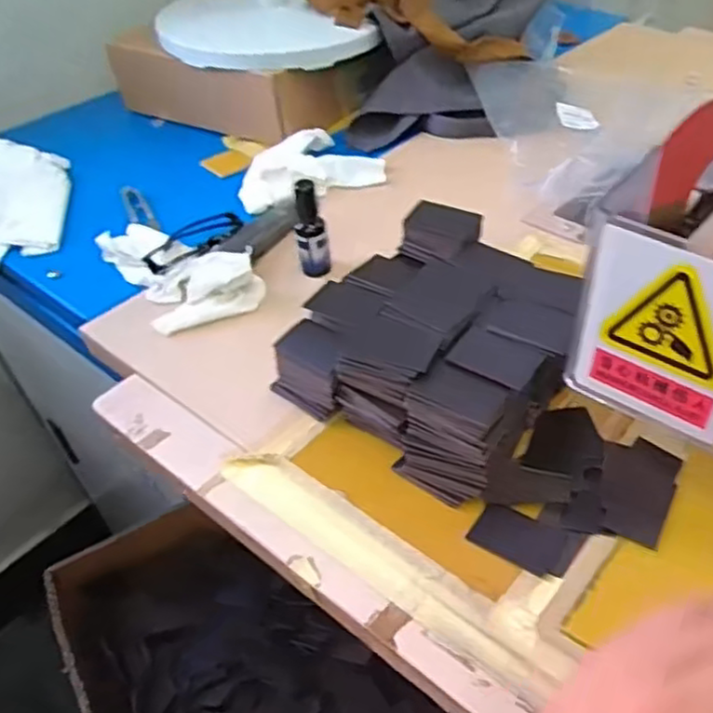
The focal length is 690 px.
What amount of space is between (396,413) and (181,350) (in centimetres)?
23.1

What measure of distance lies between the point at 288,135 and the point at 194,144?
185 mm

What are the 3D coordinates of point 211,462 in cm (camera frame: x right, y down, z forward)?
(-10.4, 8.1, 52.9)

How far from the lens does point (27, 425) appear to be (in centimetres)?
114.0

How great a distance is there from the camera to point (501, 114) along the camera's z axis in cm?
81.5

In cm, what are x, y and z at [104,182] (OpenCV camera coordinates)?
(-27.9, -19.4, 84.0)

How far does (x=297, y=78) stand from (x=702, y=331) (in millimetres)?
637

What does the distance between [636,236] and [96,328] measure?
1.539 ft

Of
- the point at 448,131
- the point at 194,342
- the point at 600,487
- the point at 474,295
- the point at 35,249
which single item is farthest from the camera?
the point at 448,131

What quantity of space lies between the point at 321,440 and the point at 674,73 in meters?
0.818

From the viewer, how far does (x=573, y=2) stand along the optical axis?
3.942 feet

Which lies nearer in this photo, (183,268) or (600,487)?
(600,487)

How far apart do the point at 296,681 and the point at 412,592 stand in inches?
11.13

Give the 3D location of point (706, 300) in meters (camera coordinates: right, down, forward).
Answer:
(0.155, -0.024, 0.288)

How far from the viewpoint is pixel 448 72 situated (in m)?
0.875

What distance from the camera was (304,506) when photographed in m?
0.452

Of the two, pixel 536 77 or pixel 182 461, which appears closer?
pixel 182 461

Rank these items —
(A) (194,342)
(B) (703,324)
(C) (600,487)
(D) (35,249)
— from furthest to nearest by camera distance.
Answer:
1. (D) (35,249)
2. (A) (194,342)
3. (C) (600,487)
4. (B) (703,324)

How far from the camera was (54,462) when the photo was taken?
1.197m

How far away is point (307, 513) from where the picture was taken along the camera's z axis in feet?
1.471

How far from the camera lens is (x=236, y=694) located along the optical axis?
0.621 metres

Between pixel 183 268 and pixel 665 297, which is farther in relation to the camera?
pixel 183 268

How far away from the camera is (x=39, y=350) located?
3.562 feet
